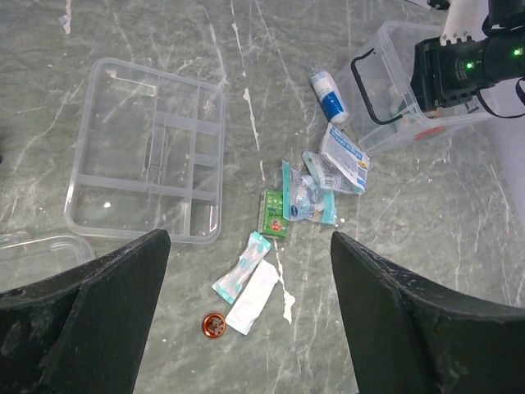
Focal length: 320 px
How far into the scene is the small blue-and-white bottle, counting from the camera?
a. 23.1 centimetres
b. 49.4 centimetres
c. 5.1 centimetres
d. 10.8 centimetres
b
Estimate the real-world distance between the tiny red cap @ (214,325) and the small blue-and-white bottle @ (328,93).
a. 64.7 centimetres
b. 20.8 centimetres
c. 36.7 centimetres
c
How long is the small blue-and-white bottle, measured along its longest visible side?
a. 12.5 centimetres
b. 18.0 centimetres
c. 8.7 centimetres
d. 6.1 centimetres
c
